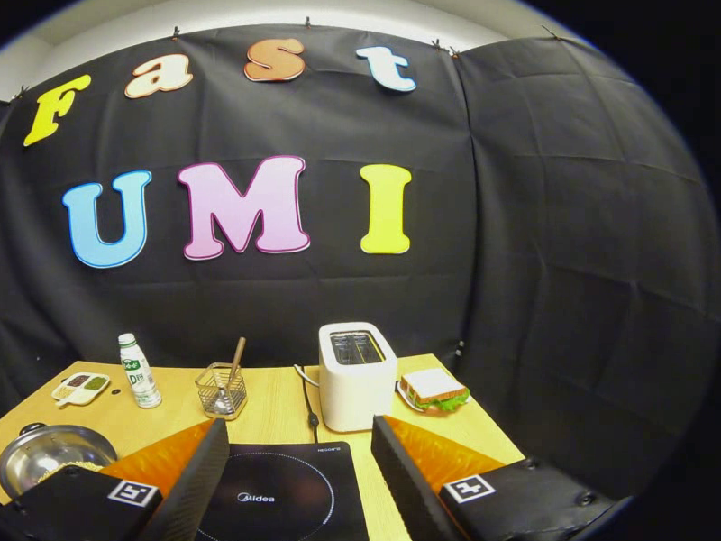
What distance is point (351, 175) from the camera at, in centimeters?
around 86.0 centimeters
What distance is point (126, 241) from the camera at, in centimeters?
around 65.2 centimeters
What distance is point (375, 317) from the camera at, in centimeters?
around 94.8 centimeters
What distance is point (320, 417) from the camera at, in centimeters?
around 51.9 centimeters
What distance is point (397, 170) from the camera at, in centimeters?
around 90.1 centimeters
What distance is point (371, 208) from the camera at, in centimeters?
around 89.2 centimeters
